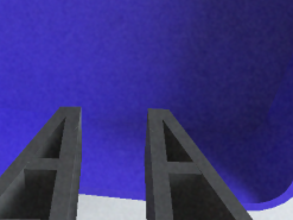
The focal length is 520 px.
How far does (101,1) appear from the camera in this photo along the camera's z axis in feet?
0.568

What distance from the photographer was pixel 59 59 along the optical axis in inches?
7.39

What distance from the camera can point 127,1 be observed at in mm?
173

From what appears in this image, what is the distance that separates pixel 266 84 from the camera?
0.199 meters

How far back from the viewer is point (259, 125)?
0.212 metres

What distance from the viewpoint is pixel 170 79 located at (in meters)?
0.195

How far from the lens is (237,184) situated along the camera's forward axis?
0.194 meters

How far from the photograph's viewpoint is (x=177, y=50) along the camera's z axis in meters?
0.187

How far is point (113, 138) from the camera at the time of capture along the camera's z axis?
20.0cm
